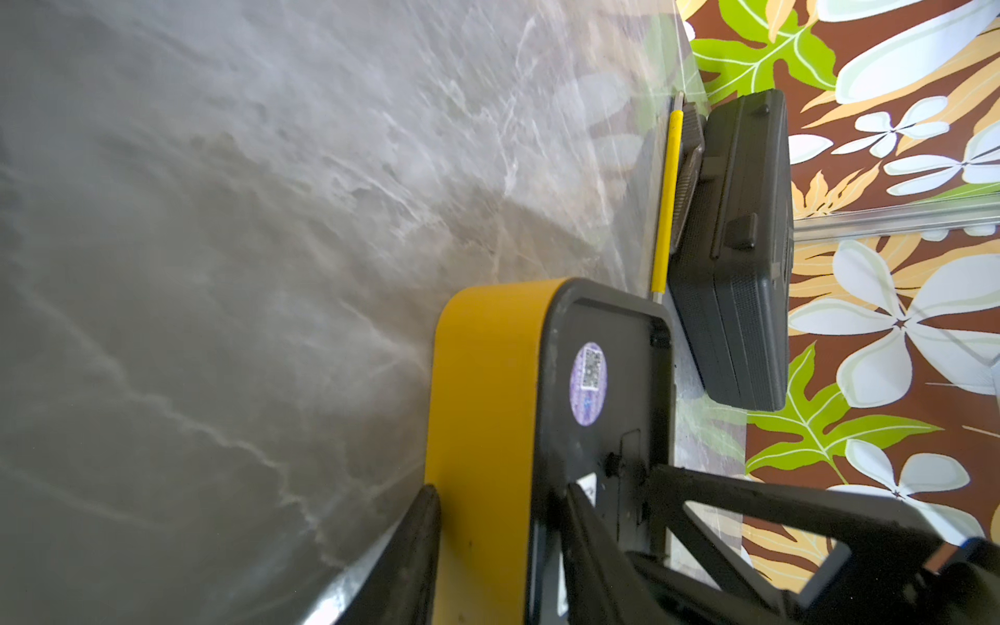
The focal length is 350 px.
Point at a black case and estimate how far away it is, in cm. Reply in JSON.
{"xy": [730, 263], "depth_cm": 24.1}
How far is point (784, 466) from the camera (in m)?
0.580
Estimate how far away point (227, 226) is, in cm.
7.0
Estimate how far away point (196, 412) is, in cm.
6.7
